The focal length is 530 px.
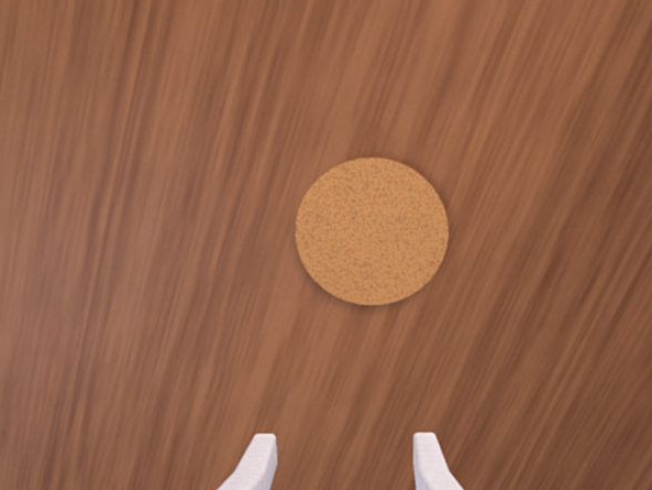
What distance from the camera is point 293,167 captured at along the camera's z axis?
0.351 metres

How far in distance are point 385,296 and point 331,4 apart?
0.190 metres

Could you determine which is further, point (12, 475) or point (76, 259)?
point (12, 475)

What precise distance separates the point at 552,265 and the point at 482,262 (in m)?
0.048

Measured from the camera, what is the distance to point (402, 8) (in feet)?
1.032

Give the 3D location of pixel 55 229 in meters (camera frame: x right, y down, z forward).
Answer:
(-0.183, -0.011, 0.380)

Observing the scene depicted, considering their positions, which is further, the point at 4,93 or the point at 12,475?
the point at 12,475

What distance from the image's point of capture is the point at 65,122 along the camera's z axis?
356mm

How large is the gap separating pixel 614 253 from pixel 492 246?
0.273ft

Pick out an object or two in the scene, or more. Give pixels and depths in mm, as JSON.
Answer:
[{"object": "coaster", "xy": [372, 231], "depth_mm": 355}]

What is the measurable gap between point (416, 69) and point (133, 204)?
0.205 metres

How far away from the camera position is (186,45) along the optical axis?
33.4 cm

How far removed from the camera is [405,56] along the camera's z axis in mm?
323

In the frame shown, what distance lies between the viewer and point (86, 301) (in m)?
0.395

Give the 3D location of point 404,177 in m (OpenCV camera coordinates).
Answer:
(0.051, -0.044, 0.342)

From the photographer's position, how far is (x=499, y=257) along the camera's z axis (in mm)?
356

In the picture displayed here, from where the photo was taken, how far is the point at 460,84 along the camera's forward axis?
0.324 metres
